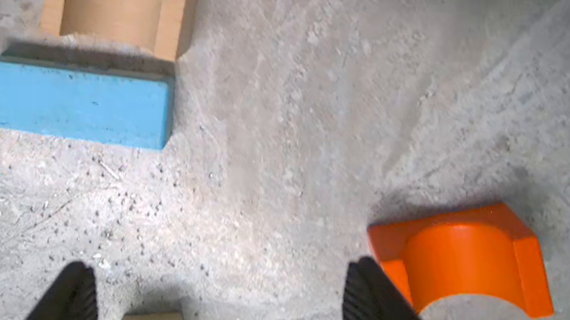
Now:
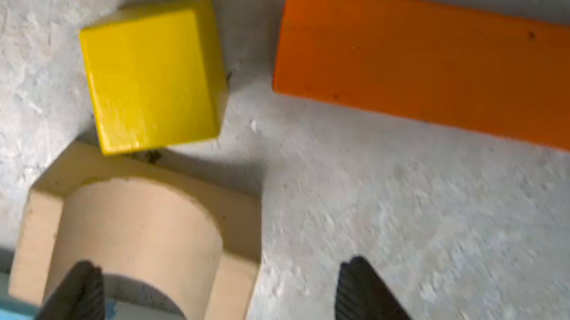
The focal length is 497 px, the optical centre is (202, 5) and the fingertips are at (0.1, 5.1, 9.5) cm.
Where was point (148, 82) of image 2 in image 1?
out of view
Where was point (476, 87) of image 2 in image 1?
out of view
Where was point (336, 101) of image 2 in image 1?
out of view
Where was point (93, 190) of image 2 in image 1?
out of view
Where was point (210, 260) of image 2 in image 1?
[160, 0]
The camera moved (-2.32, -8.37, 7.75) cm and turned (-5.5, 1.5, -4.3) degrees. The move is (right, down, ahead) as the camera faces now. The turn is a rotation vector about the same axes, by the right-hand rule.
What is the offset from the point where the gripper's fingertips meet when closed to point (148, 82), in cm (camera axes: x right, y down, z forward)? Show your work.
Match in image 1: out of view, so can't triangulate
Depth by eye ≈ 11.7 cm
Right of the camera = (x - centre x) × depth / focal length = (148 - 202) × 11.7 / 497 = -1.3 cm
Down from the camera = (y - centre y) × depth / focal length = (82 - 5) × 11.7 / 497 = 1.8 cm
From the fingertips = (right, down, depth) - fingertips = (-1.3, 1.8, 11.7) - (0.1, 5.1, 9.5) = (-1.4, -3.3, 2.2) cm
Would the fingertips close on that exact spot? no
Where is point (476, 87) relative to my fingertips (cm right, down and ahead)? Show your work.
Match in image 1: out of view, so can't triangulate
Depth by eye ≈ 12.5 cm
Right of the camera ≈ 6.9 cm
Down from the camera ≈ 1.9 cm
From the fingertips = (right, down, depth) - fingertips = (6.9, 1.9, 12.5) - (0.1, 5.1, 9.5) = (6.8, -3.2, 3.0) cm
Would the fingertips close on that exact spot? no
